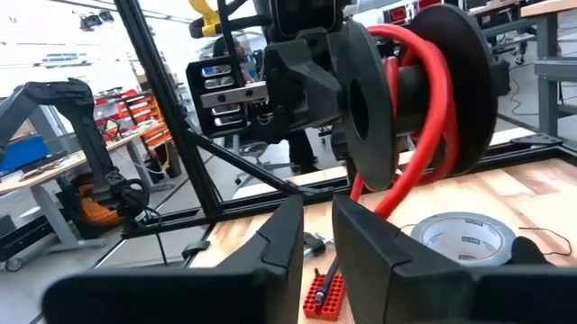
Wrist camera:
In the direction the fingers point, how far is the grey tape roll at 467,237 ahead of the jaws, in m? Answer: 0.212 meters
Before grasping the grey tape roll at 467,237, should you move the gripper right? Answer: yes
